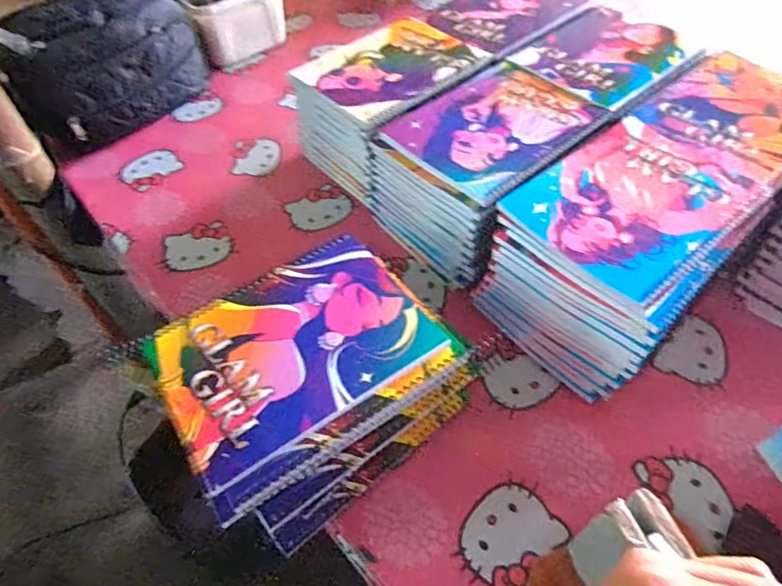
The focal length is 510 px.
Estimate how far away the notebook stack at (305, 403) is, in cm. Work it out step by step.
Opposite edges: (191, 471), (455, 334)
Actual size ≈ 25.5 cm
Size in pixels = √((455 - 191)² + (471 - 334)²) = 297 px
Distance from the camera = focal length · actual size / size in pixels = 510 · 25.5 / 297 = 43.8 cm
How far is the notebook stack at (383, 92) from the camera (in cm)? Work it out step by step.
Opposite edges: (427, 23), (309, 161)
Actual size ≈ 23.5 cm
Size in pixels = √((427 - 309)² + (161 - 23)²) = 182 px
Distance from the camera = focal length · actual size / size in pixels = 510 · 23.5 / 182 = 65.9 cm
